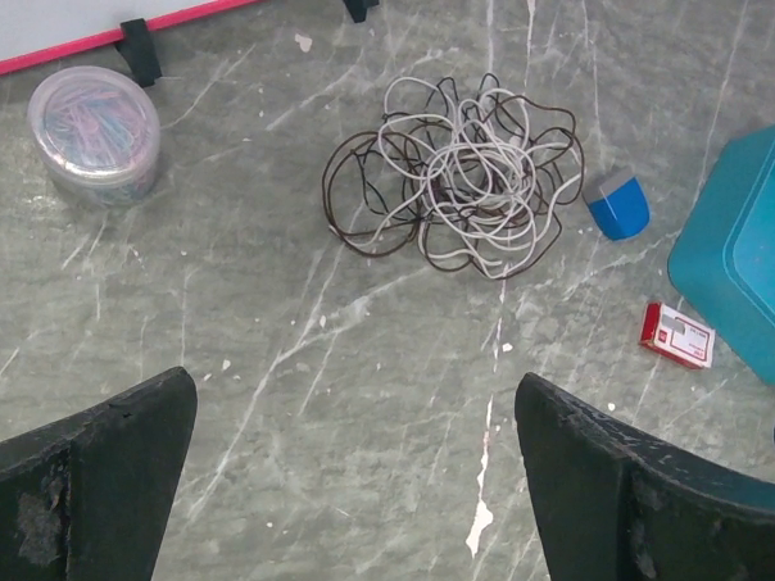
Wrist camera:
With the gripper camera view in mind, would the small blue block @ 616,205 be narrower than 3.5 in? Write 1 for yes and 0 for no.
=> 1
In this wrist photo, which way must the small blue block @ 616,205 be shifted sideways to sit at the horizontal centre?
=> left
